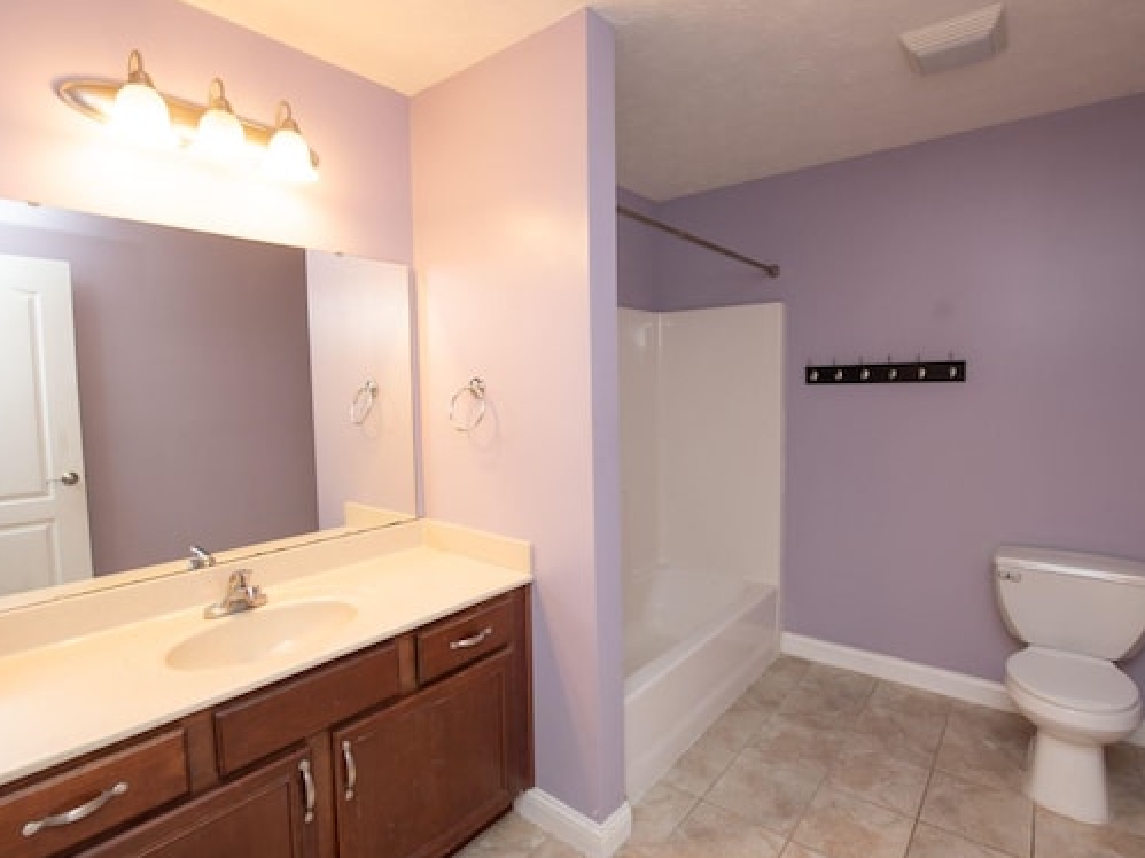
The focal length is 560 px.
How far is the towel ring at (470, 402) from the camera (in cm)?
184.8
